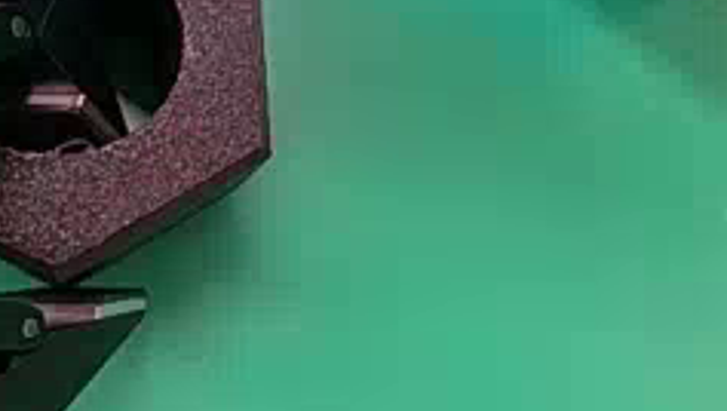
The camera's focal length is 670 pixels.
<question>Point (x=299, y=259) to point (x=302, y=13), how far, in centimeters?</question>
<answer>Around 9.5 centimeters.</answer>
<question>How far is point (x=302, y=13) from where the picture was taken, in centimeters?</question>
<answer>Approximately 25.9 centimeters.</answer>
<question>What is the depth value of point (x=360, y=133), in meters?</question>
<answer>Roughly 0.262 meters.</answer>
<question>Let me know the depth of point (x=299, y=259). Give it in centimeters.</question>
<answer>Its depth is about 25.1 centimeters.</answer>
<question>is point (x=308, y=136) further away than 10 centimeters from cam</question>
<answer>Yes</answer>
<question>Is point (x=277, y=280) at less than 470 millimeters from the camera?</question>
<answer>Yes</answer>
